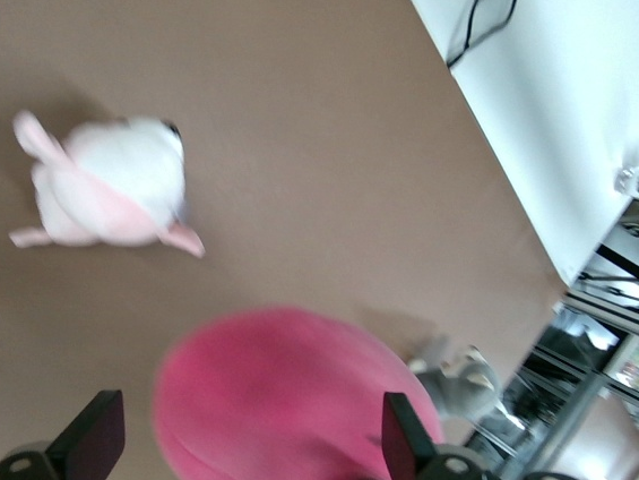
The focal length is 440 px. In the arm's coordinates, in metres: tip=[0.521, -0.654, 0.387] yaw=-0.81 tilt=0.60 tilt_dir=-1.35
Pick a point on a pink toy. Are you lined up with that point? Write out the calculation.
Pink toy: at (268, 399)
Spot straight below the gripper: (117, 236)
Offset right in the picture ≈ 0.019 m
Offset up in the picture ≈ -0.016 m
Picture right, in the arm's axes = (cos(yaw), sin(yaw)) = (cos(-0.81), sin(-0.81)) = (0.689, -0.724)
Picture up, in the arm's axes = (-sin(yaw), cos(yaw)) = (0.724, 0.689)
Move = offset right · picture right + offset up · picture up = 0.019 · (0.689, -0.724) + (-0.016) · (0.724, 0.689) = (0.002, -0.025) m
Goal = tip + move = (0.521, -0.654) + (0.002, -0.025) = (0.523, -0.679) m
Length of the move = √(0.002² + (-0.025)²) = 0.025 m
Lined up (within 0.02 m)? 0.025 ≥ 0.02, so no
